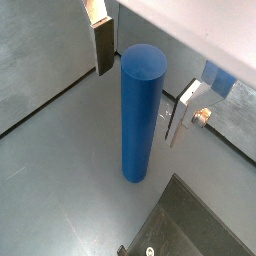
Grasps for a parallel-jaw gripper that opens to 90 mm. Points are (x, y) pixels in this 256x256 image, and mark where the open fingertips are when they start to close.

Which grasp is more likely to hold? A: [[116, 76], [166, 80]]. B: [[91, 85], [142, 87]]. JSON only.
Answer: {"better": "A", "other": "finger_hits_object"}

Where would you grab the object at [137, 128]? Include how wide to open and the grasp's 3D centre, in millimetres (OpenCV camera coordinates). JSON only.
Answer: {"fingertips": [[111, 91], [171, 99]], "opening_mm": 63, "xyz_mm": [17, -26, 165]}

